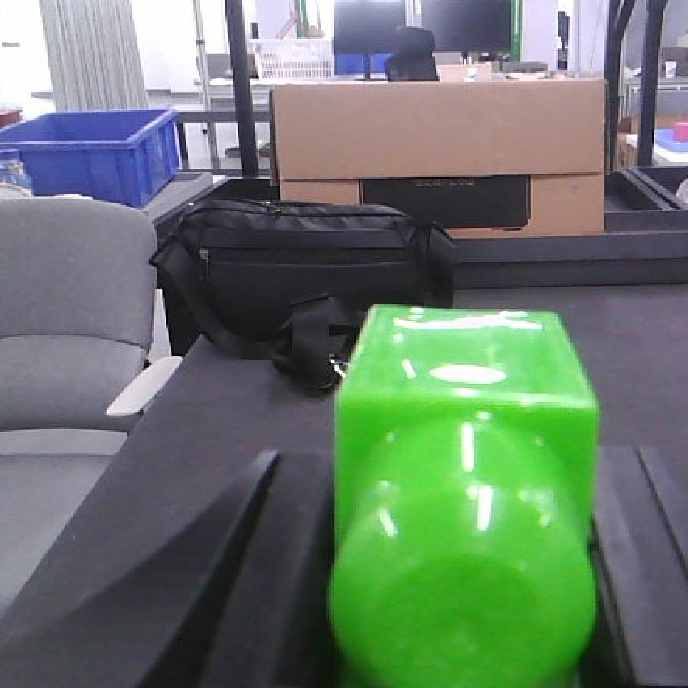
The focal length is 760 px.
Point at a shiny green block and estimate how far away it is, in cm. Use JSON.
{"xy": [465, 564], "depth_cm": 7.5}
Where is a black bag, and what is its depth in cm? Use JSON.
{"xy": [300, 275], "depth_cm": 90.5}
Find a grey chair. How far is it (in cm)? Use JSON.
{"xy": [50, 308], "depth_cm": 130.3}
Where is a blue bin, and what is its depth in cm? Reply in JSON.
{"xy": [79, 154], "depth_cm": 156.1}
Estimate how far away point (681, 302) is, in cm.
101.2
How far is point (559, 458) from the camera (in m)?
0.085
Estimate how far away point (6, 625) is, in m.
0.496
